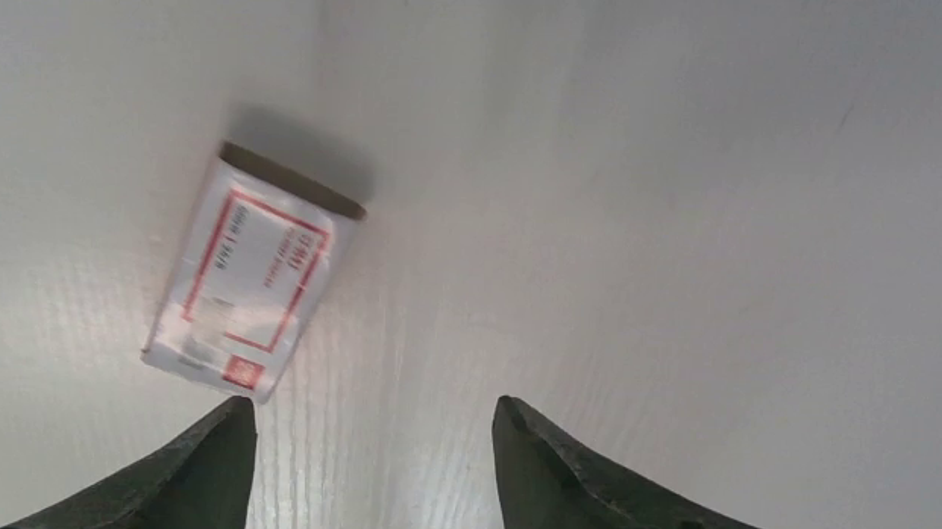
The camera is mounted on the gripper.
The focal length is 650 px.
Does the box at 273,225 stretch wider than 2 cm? yes
